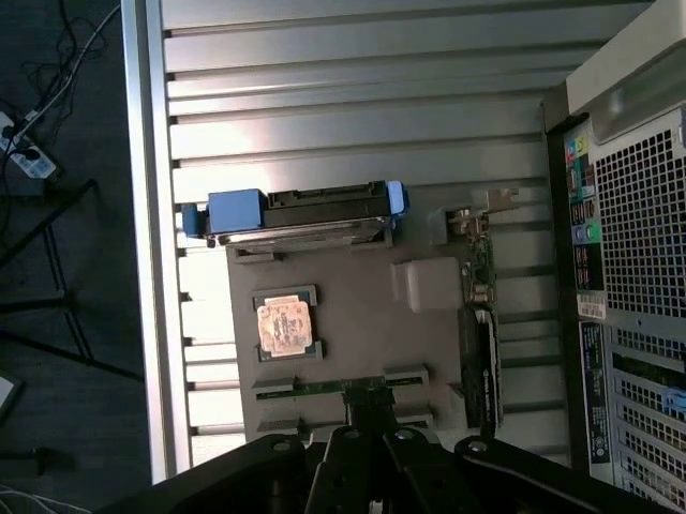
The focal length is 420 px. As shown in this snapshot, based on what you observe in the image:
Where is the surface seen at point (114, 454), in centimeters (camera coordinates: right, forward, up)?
(-65.1, 119.4, -55.0)

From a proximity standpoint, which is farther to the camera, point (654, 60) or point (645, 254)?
point (645, 254)

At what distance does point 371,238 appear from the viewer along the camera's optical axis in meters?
0.30

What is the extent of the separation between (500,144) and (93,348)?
123.2cm

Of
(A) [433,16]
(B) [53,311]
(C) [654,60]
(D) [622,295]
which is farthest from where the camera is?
(B) [53,311]

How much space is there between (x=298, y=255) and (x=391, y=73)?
0.18 meters

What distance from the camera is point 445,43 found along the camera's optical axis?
0.38 metres

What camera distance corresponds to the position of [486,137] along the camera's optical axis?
0.38 metres

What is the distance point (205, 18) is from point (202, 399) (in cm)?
34.3

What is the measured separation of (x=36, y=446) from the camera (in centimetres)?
120.0

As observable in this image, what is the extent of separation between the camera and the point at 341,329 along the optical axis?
14.30 inches

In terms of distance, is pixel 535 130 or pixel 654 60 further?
pixel 535 130

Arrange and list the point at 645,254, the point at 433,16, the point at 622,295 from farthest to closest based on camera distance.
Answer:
the point at 433,16 → the point at 622,295 → the point at 645,254

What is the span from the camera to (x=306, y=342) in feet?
1.15

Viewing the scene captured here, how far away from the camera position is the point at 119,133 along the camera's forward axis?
1.21 m

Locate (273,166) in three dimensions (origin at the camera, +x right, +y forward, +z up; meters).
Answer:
(-0.060, 0.374, 0.085)

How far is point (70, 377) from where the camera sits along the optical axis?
119.8 centimetres

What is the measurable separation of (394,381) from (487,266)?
12.1cm

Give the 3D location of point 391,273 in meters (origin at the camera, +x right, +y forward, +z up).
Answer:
(0.043, 0.364, -0.010)

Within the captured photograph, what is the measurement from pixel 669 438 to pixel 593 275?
12.2cm

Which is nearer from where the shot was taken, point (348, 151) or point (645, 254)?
point (645, 254)

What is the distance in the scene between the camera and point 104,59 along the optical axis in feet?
4.00

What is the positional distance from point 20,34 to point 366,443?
1623 millimetres
